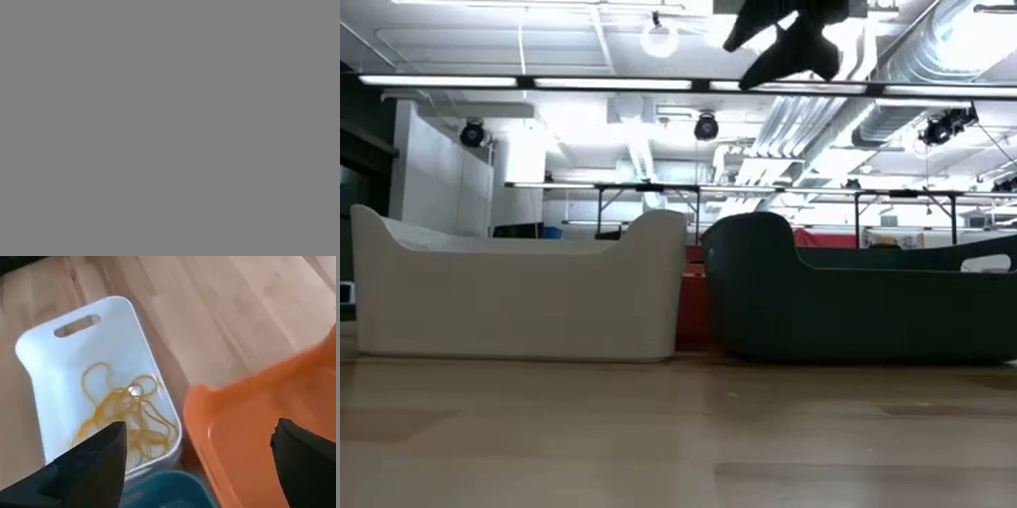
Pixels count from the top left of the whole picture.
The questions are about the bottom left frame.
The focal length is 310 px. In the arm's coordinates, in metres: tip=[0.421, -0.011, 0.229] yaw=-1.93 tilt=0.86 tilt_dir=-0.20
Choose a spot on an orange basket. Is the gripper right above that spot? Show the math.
Orange basket: pixel (331, 423)
Going straight down, the gripper lands at: (224, 497)
Gap right in the image ≈ 0.117 m
Gap up in the image ≈ 0.081 m
Image right, in the arm's axes = (cos(yaw), sin(yaw)) = (cos(-1.93), sin(-1.93)) = (-0.352, -0.936)
Image up, in the arm's axes = (-sin(yaw), cos(yaw)) = (0.936, -0.352)
Move = gap right × image right + gap up × image up = 0.117 × (-0.352, -0.936) + 0.081 × (0.936, -0.352) = (0.035, -0.138) m
Goal = tip + move = (0.421, -0.011) + (0.035, -0.138) = (0.456, -0.149) m
Distance to move = √(0.035² + (-0.138)²) = 0.142 m
Lined up (within 0.02 m)? 0.142 ≥ 0.02, so no
